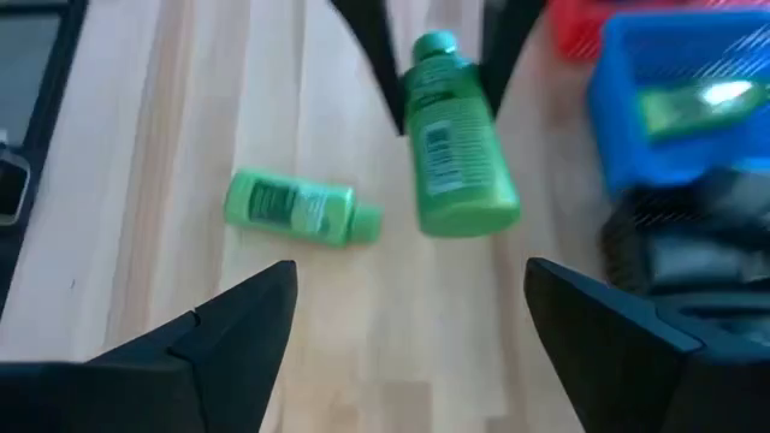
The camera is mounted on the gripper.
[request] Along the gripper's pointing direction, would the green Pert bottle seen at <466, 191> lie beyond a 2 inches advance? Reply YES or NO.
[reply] NO
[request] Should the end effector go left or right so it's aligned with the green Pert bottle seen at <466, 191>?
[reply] Right, that's it.
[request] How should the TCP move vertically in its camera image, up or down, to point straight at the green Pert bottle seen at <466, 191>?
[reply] Looks like up.
